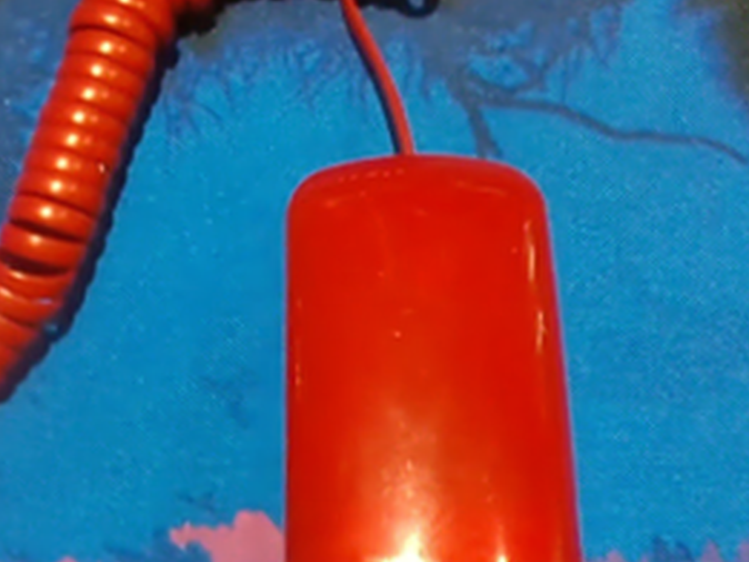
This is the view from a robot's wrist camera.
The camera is 239 mm above the table.
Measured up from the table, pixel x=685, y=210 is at 0 mm.
